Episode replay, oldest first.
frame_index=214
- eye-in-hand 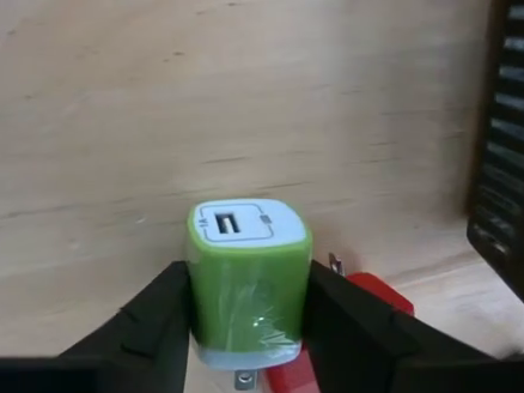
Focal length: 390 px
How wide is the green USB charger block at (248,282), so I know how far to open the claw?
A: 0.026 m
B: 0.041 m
A
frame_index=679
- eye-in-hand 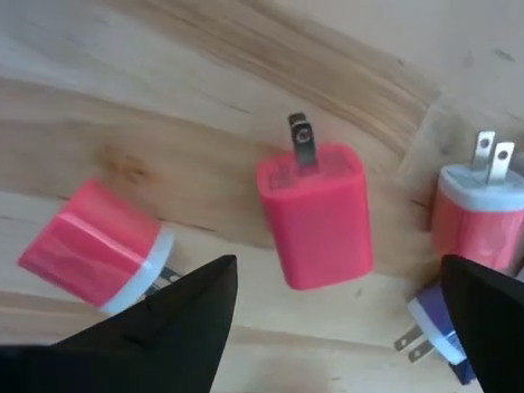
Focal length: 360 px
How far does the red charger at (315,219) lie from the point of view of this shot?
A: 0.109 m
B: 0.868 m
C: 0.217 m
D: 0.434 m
A
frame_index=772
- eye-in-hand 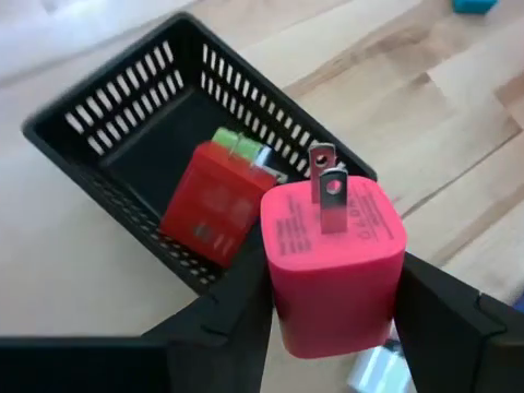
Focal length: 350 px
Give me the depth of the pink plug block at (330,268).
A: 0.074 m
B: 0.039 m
A
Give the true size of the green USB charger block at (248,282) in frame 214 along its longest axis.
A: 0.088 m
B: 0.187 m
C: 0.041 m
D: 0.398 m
C
